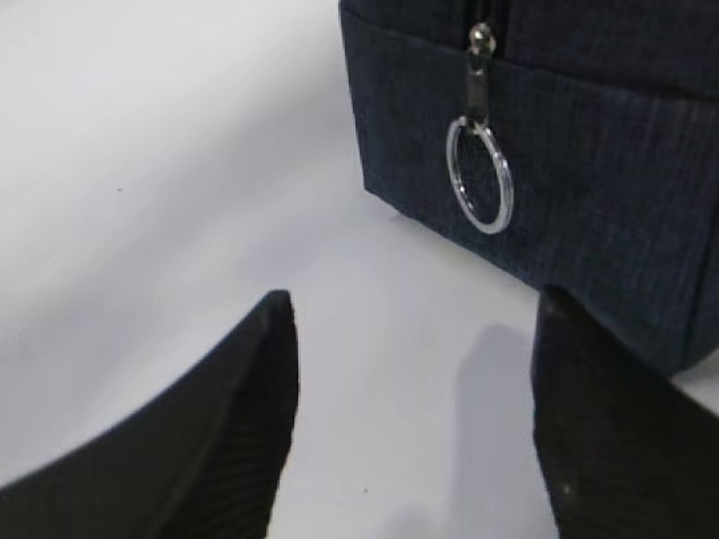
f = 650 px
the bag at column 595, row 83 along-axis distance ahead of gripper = 3.6 cm.
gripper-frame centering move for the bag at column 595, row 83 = Right: 4.0 cm; up: 3.7 cm.
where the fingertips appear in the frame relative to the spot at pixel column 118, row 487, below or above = Above.
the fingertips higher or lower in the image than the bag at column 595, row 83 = Lower.
